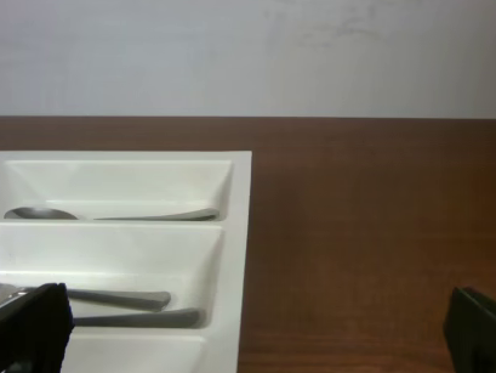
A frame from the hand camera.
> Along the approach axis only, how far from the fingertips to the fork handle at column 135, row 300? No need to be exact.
Approximately 6 inches.
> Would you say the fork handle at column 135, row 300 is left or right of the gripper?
Left, that's it.
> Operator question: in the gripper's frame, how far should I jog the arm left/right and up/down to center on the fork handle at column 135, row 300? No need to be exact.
Move 4 inches left and 6 inches down.
